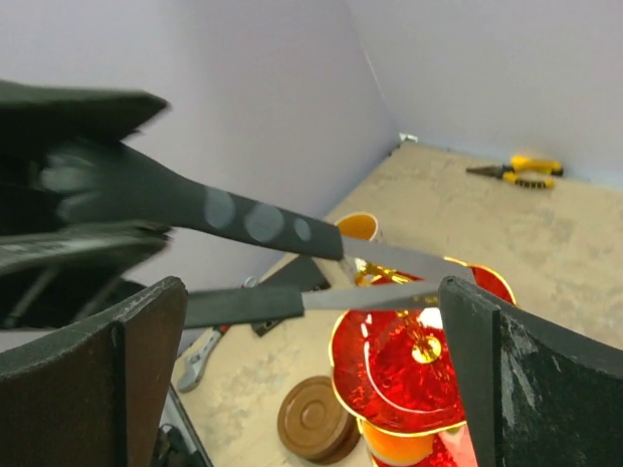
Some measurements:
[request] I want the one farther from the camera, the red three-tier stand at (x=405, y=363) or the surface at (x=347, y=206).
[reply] surface at (x=347, y=206)
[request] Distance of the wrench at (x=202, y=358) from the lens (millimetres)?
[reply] 807
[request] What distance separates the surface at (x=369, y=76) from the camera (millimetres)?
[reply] 934
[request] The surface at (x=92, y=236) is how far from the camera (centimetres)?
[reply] 13.6
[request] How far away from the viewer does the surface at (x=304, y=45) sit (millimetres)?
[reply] 834
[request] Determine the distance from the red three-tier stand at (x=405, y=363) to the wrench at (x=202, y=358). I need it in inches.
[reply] 21.6
